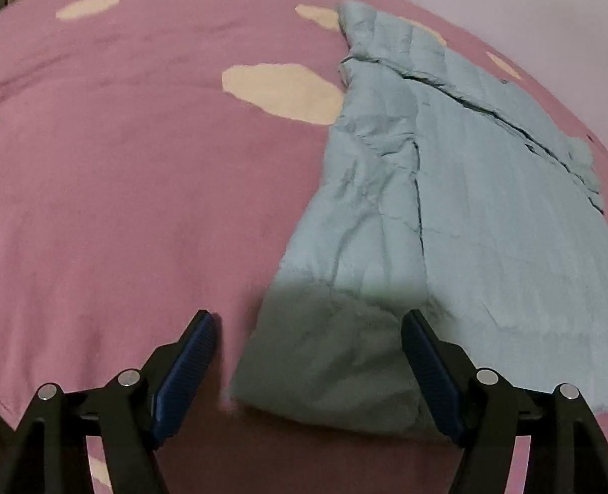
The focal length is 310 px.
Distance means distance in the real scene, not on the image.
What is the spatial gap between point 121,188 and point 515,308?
24.3cm

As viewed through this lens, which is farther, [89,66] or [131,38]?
[131,38]

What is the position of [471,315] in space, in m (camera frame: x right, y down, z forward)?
(0.091, 0.038, 0.148)

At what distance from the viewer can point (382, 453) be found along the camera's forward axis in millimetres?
114

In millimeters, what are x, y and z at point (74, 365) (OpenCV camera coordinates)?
(-98, 52, 97)

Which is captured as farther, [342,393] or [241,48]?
[241,48]

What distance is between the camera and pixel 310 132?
202 mm

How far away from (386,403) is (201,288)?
94 mm

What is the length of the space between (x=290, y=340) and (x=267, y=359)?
12 millimetres

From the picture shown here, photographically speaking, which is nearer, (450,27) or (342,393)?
(342,393)

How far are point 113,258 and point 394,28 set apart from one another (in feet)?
1.403

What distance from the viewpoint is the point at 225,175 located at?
6.50 inches

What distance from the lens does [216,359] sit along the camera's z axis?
0.119m

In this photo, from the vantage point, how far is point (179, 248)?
5.44 inches

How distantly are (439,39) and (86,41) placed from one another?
23.36 inches

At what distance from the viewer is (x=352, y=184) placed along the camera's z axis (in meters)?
0.163

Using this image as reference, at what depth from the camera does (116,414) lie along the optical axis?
0.056 meters

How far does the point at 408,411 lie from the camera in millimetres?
114

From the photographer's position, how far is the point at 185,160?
16.3cm

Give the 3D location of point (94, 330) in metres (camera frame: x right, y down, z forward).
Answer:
(-0.091, 0.037, 0.108)

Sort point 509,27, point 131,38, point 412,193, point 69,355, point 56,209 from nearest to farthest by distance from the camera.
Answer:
1. point 69,355
2. point 56,209
3. point 412,193
4. point 131,38
5. point 509,27

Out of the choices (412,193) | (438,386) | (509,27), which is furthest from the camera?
(509,27)

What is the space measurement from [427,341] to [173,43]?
309 millimetres
